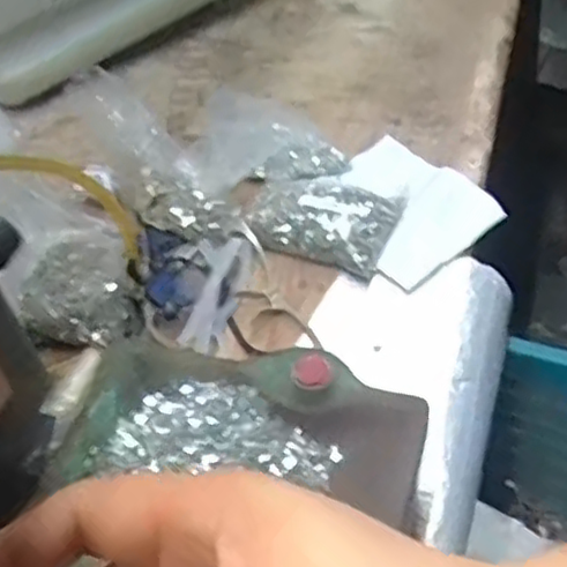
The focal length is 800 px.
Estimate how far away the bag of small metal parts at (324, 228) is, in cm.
62.3
